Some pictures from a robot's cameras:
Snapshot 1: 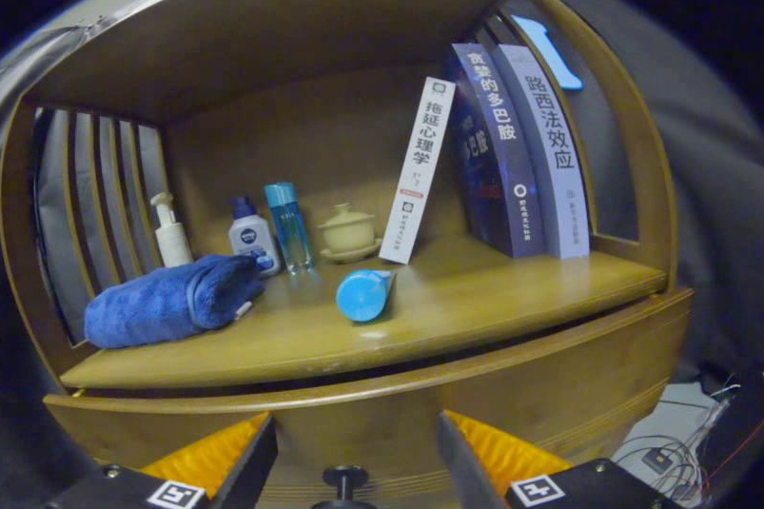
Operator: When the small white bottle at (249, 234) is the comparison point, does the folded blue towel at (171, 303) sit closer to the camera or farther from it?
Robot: closer
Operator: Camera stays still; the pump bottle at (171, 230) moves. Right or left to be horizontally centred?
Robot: right
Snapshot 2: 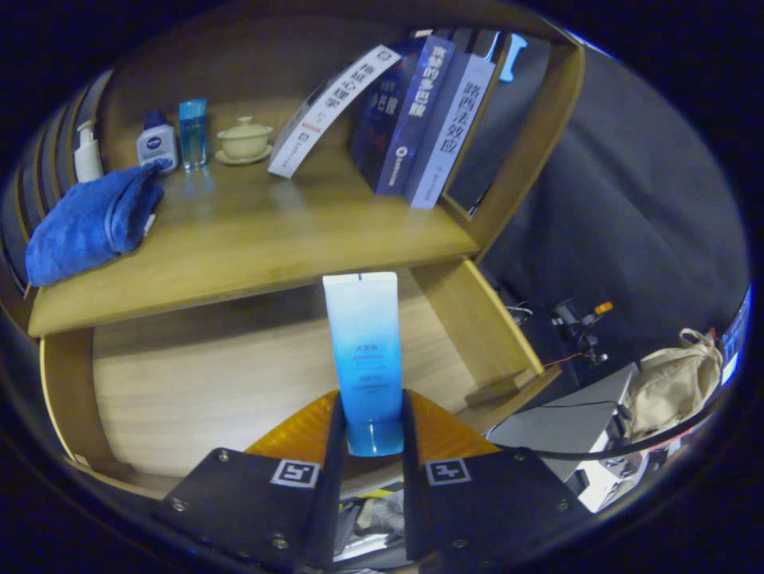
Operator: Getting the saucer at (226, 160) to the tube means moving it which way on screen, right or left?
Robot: right
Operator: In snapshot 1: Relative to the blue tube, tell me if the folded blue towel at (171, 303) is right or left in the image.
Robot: left
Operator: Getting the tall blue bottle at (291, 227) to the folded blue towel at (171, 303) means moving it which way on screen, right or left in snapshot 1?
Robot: left
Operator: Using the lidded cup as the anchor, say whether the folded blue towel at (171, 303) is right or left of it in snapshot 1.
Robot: left
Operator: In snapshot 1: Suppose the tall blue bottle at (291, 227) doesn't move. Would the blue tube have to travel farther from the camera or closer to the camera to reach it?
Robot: farther
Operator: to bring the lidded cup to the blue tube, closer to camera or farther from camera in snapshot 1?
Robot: closer
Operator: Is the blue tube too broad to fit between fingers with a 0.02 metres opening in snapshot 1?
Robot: Yes
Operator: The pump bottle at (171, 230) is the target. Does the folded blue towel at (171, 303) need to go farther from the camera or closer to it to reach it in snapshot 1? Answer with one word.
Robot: farther
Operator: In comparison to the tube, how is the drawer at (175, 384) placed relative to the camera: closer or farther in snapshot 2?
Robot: farther
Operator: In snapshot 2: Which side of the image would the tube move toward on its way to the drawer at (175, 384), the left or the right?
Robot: left
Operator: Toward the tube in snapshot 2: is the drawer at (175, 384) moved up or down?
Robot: up
